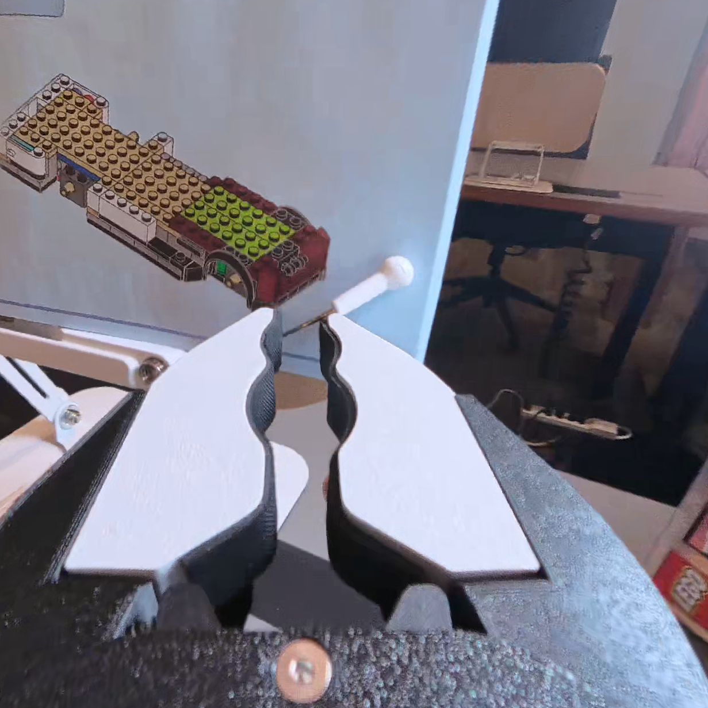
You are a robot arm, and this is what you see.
Looking through the camera, the point at (x=281, y=505) is about 30.3 centimeters away.
From the lens, the point at (x=682, y=6) is about 377.2 centimeters away.
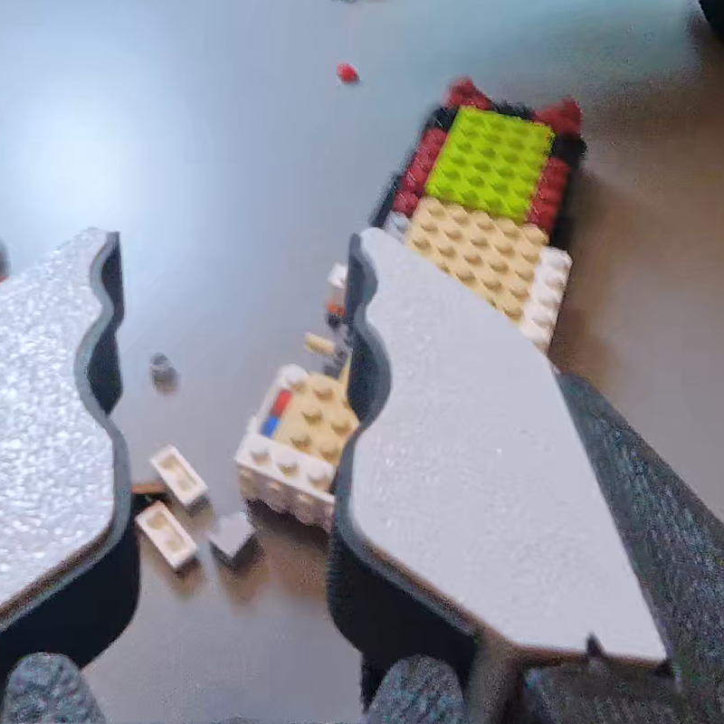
Looking through the camera, the point at (x=431, y=353) is about 10.0 centimeters away.
From the lens, the point at (x=127, y=347) is about 22.5 centimeters away.
